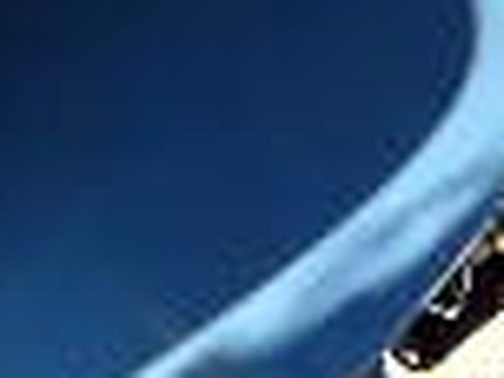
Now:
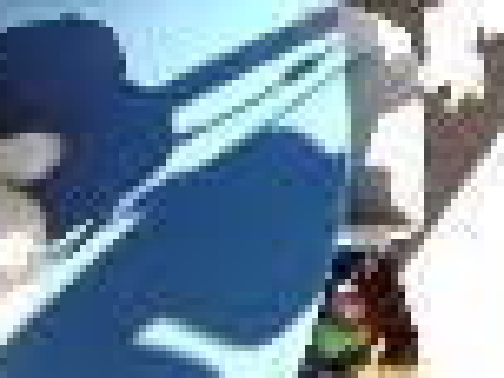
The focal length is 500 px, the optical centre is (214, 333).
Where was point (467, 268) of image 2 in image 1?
out of view
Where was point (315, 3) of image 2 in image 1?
out of view
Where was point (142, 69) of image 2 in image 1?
out of view
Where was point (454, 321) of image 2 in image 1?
out of view
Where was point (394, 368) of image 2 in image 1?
out of view
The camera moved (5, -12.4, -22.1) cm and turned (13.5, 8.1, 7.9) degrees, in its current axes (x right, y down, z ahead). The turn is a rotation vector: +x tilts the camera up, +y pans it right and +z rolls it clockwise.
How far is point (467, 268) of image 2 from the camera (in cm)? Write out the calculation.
Same point in image 1: out of view, so can't triangulate
Estimated depth ≈ 194.3 cm
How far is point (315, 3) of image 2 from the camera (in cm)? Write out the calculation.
Same point in image 1: out of view, so can't triangulate
Estimated depth ≈ 40.9 cm
